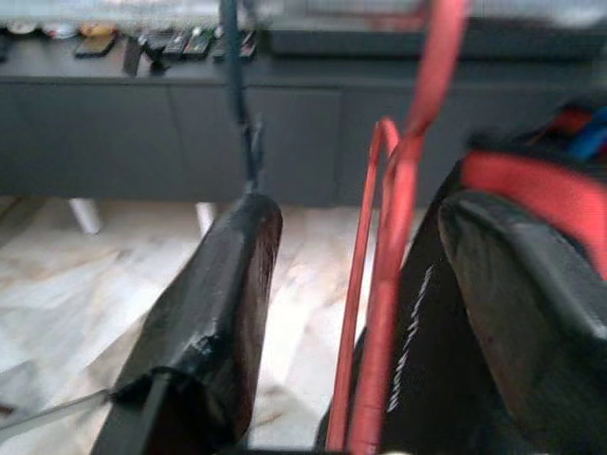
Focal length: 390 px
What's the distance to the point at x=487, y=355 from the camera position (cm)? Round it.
8 cm

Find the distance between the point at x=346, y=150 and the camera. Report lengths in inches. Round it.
35 in

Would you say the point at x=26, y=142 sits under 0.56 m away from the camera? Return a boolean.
False

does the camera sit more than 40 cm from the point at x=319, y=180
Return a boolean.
True

